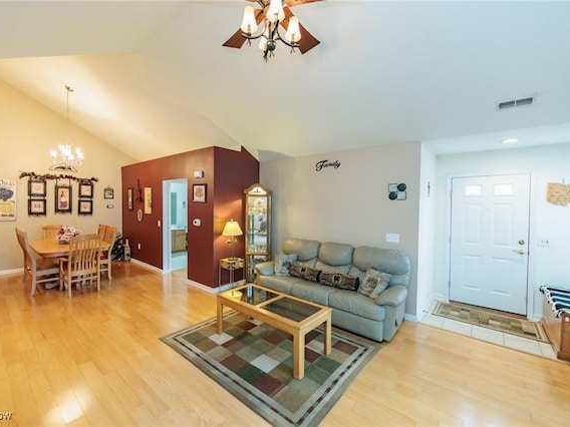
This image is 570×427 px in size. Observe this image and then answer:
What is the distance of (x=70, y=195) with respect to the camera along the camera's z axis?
605cm

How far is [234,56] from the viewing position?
2.87 m

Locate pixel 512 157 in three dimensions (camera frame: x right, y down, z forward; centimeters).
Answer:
(317, -78, 374)

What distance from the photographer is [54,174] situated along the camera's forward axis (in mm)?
5786

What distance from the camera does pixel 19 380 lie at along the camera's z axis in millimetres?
2150

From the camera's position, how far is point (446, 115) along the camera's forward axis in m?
2.93

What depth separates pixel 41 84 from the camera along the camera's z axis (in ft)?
15.7

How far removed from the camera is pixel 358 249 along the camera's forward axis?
3732mm

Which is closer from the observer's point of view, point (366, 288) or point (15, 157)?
point (366, 288)

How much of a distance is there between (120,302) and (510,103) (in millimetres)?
5469

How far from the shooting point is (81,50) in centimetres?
289

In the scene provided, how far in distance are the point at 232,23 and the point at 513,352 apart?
4.46 m

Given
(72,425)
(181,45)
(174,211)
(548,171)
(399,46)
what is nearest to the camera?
(72,425)

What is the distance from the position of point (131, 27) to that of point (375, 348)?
4.35m

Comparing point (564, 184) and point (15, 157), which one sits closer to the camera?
point (564, 184)

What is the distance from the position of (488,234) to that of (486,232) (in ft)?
0.12

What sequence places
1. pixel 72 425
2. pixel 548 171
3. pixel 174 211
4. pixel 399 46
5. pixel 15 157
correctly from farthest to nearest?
pixel 174 211 → pixel 15 157 → pixel 548 171 → pixel 399 46 → pixel 72 425

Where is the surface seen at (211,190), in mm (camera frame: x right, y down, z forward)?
(-1271, -388, 4410)

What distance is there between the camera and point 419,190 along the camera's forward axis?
3.41 meters

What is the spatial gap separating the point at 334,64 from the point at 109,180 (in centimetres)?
649

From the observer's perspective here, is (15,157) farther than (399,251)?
Yes

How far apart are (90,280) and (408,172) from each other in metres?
5.75

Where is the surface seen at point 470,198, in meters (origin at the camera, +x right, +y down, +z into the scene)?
(2.82, -0.22, 4.06)
